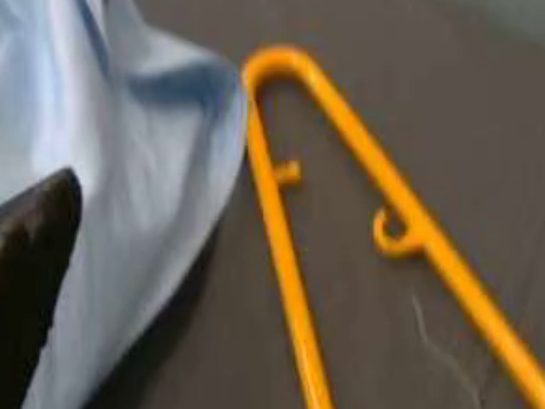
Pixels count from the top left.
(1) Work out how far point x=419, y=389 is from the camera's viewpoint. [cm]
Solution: Approx. 28 cm.
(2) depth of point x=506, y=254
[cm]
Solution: Approx. 33 cm.
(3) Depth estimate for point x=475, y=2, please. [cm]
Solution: Approx. 44 cm.
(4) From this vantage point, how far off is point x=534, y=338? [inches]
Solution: Approx. 12 in.
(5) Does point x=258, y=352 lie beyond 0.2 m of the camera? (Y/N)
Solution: Y.
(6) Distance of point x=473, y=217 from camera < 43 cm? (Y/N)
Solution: Y.
